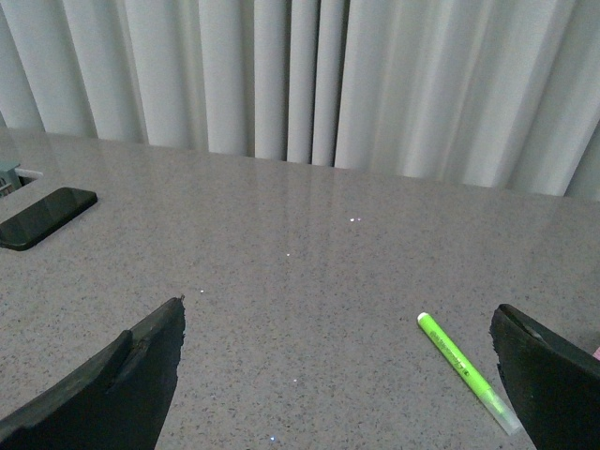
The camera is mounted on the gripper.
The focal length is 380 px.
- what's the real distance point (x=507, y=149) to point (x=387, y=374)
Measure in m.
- 0.503 m.
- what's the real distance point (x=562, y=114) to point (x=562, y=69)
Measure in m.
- 0.072 m.
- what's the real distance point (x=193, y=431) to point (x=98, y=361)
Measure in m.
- 0.262 m.
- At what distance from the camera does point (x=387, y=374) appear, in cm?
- 34.6 cm.
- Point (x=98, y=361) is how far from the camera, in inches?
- 2.9 in.
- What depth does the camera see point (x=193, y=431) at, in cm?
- 29.5 cm.
